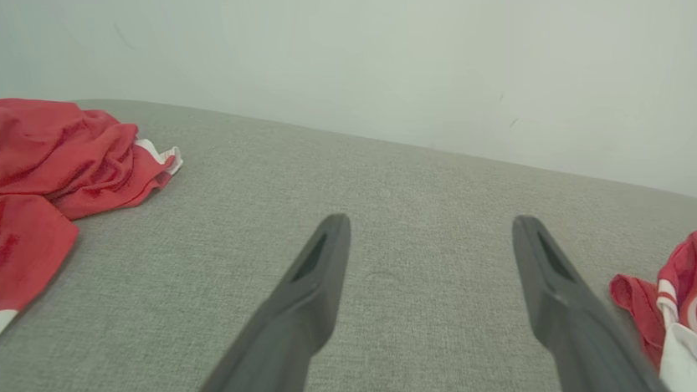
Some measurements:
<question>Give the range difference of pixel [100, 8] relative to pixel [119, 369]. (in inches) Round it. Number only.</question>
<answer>16</answer>
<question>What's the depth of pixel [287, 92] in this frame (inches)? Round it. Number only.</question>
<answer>25</answer>
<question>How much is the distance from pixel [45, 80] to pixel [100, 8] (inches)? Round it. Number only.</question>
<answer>6</answer>
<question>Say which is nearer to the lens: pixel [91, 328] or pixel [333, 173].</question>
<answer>pixel [91, 328]</answer>
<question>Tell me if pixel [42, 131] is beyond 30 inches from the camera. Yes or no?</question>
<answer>no</answer>
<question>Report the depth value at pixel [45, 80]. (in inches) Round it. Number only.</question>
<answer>26</answer>
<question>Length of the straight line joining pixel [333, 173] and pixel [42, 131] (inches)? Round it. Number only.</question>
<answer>8</answer>
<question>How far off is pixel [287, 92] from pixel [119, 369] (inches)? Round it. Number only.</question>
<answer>20</answer>
